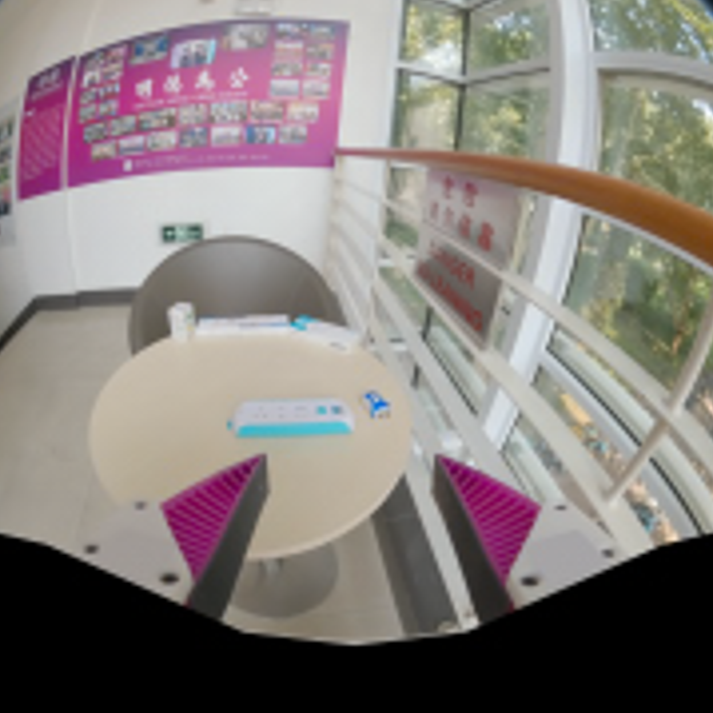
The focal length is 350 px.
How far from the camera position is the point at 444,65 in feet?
6.304

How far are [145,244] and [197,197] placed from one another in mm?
569

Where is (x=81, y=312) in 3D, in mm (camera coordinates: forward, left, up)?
(2259, 2346, 318)

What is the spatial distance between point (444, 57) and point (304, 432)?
2.868 metres

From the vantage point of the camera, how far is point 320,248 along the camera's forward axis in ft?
8.303

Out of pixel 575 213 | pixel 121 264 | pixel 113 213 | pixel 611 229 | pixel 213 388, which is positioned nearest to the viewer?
pixel 213 388

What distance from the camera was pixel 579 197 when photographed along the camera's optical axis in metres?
0.303

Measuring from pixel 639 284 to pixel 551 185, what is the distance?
3.855 feet

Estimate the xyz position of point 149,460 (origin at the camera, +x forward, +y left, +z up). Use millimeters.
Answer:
(449, 315, -165)

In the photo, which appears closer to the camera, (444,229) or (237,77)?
(444,229)

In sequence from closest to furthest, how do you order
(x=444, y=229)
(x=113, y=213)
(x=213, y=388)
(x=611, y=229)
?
(x=213, y=388), (x=444, y=229), (x=611, y=229), (x=113, y=213)

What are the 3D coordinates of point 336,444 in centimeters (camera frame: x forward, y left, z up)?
(53.5, 3.1, -13.8)

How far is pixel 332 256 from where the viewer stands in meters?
2.339

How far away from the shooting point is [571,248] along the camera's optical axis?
4.457ft

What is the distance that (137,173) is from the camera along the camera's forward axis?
1889 mm

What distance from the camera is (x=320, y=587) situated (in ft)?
3.282

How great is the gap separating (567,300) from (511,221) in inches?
51.10

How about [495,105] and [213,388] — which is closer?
[213,388]

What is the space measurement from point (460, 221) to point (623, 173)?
1046 mm

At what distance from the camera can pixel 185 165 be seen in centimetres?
196.2

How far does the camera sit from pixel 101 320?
2.208 meters

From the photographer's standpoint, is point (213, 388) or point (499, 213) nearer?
point (499, 213)

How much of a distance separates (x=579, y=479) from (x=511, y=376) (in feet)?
0.793
